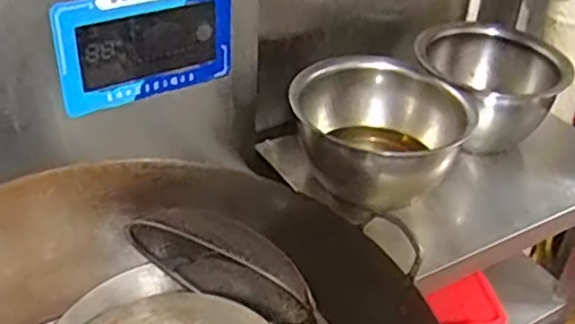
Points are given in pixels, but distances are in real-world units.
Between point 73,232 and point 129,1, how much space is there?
305mm

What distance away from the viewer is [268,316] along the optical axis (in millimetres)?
796

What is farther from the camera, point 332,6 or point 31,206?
point 332,6

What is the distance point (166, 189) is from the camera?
0.870 m

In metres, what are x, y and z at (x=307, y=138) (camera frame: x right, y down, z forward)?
(0.032, -0.037, 1.119)

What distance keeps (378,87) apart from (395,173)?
177mm

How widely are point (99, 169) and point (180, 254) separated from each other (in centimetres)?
14.9

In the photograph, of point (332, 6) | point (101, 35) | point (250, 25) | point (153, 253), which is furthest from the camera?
point (332, 6)

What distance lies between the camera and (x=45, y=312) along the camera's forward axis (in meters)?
0.815

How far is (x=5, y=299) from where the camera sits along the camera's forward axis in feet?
2.587

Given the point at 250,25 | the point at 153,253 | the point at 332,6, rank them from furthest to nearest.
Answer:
the point at 332,6 → the point at 250,25 → the point at 153,253

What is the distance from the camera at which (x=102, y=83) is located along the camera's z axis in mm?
957

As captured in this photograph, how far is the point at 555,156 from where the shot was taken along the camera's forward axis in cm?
151.0

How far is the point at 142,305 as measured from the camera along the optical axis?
819 millimetres

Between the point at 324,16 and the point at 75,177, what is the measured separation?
52.8 cm

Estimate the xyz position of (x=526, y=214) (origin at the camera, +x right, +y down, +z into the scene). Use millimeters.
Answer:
(453, 99, 1298)

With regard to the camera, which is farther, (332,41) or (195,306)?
(332,41)

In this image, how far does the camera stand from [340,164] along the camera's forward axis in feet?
3.709

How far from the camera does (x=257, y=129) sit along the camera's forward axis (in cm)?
120.7

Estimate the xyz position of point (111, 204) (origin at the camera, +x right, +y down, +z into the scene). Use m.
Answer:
(-0.214, 0.052, 0.863)

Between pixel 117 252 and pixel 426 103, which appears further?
pixel 426 103

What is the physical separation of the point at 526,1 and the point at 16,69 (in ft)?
3.771

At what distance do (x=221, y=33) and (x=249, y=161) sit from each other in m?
0.269
